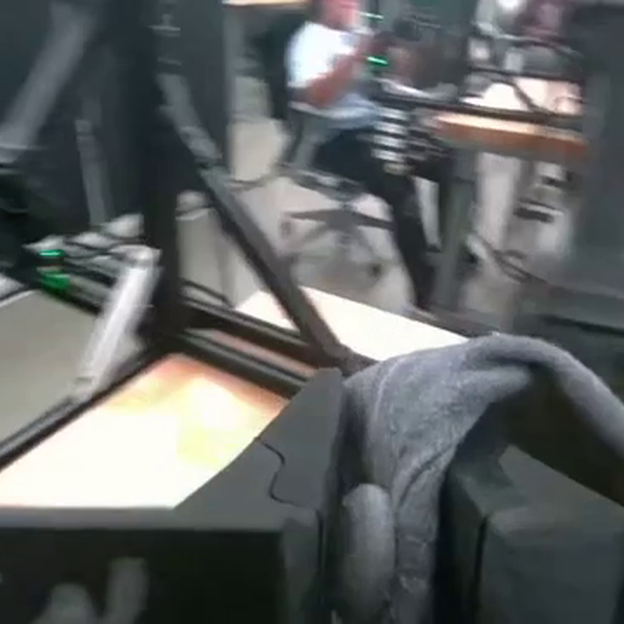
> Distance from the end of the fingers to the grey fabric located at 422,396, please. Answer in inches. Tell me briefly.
Approximately 1.0 in.
